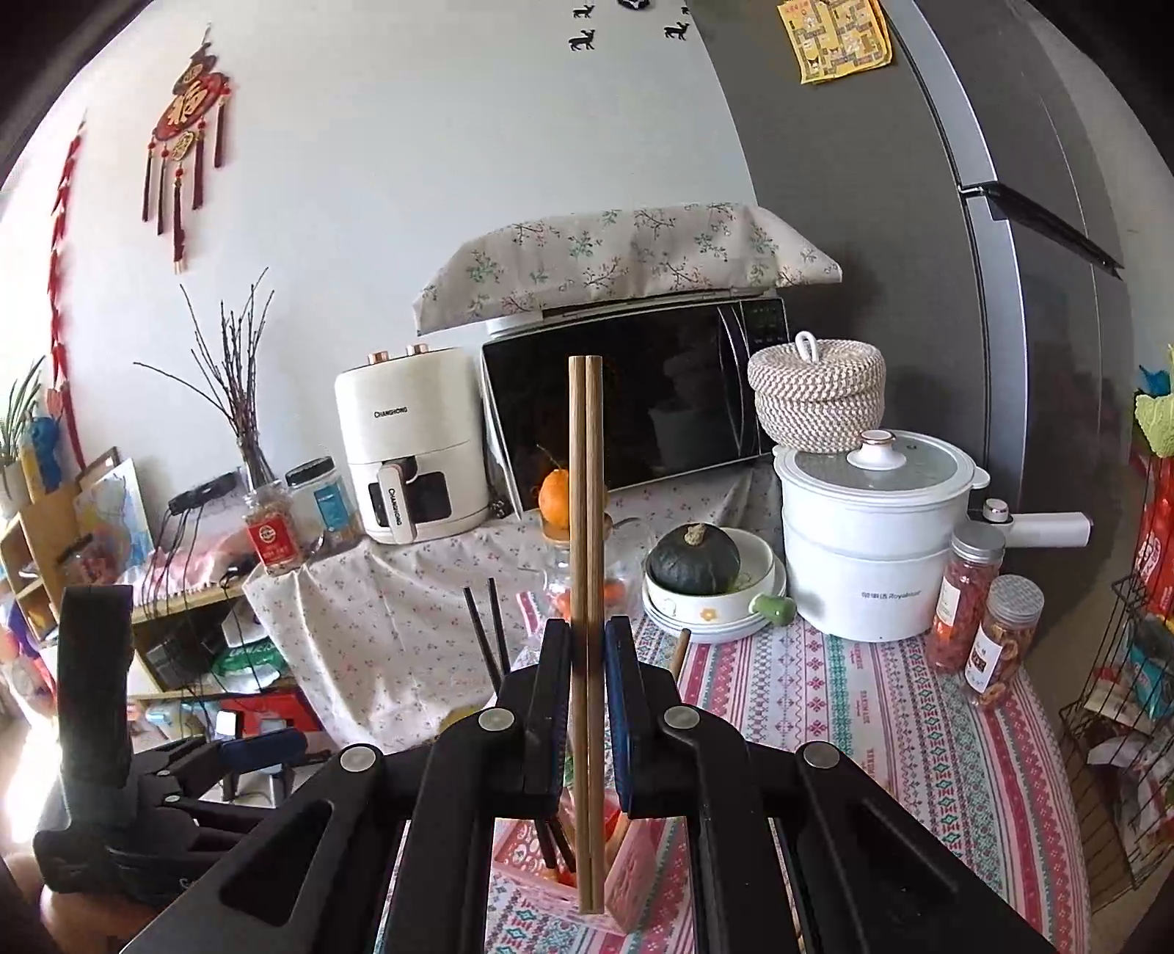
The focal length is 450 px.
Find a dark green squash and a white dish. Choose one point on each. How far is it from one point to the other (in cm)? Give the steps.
Dark green squash: pixel (695, 561), depth: about 47.0 cm
White dish: pixel (706, 634), depth: about 45.9 cm
Offset in the image plane: about 7.8 cm
Depth offset = 47.0 - 45.9 = 1.1 cm
Total distance = sqrt(offset in the image plane^2 + depth offset^2) = sqrt(7.8^2 + 1.1^2) = 7.9 cm
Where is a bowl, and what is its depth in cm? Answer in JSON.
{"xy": [756, 577], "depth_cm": 47.8}
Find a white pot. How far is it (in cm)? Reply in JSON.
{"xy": [870, 518], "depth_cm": 34.6}
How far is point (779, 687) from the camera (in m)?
0.397
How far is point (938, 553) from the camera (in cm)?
33.5
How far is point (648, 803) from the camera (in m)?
0.064
